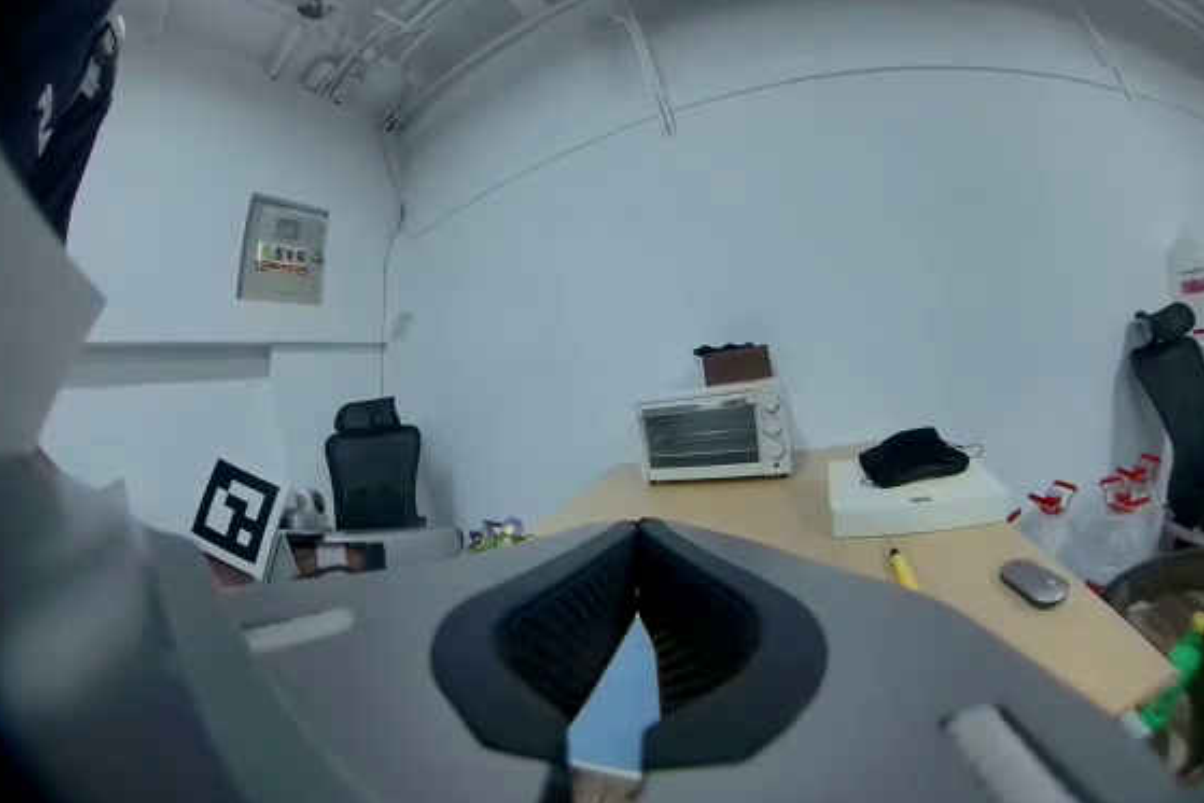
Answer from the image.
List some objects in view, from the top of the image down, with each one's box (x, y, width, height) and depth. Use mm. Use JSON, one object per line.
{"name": "brown box", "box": [702, 344, 71, 41], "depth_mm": 919}
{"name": "white toaster oven", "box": [638, 379, 152, 103], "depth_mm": 841}
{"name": "black office chair", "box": [325, 398, 101, 134], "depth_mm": 1228}
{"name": "black eye mask", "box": [859, 426, 110, 63], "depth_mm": 525}

